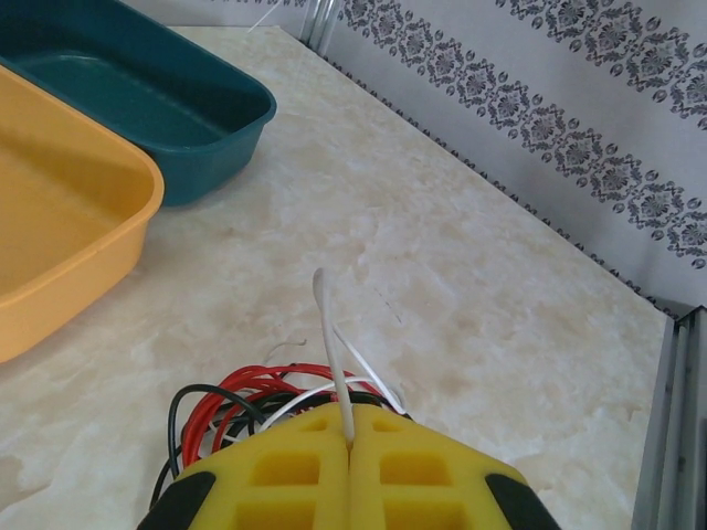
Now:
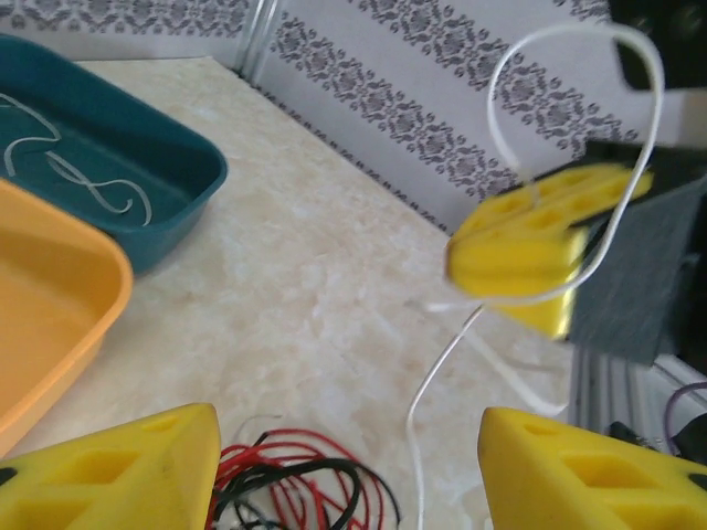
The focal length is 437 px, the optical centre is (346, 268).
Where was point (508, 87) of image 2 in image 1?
[594, 34]
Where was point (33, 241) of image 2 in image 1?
[81, 159]
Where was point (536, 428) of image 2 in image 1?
on the gripper
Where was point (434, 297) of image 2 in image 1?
[497, 260]
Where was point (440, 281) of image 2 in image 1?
[504, 245]
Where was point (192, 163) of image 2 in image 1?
[244, 107]
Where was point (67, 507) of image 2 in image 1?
on the gripper
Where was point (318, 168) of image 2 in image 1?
[379, 128]
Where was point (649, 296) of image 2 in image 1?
out of view
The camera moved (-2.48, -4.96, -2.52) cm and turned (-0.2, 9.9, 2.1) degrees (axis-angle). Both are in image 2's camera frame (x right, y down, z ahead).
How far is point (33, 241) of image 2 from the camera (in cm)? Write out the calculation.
In image 1: (81, 159)
Lens distortion: small
Without the rotation = (81, 159) rotated by (0.2, -9.9, -2.1) degrees = (-41, 155)
Disparity in y = 155 - 241 = -86 px
Pixels from centre = 155 - 268 = -113 px
Depth = (focal length × move down - pixels from centre × move ahead) / disparity = (437 × (-4.96) - (-113) × (-2.52)) / (-86) = (-2167.52 - 284.76) / (-86) = -2452.28 / (-86) = 28.5 cm
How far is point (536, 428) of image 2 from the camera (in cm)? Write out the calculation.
In image 1: it moves with the camera, so can't triangulate
Depth by eye ≈ 8.0 cm
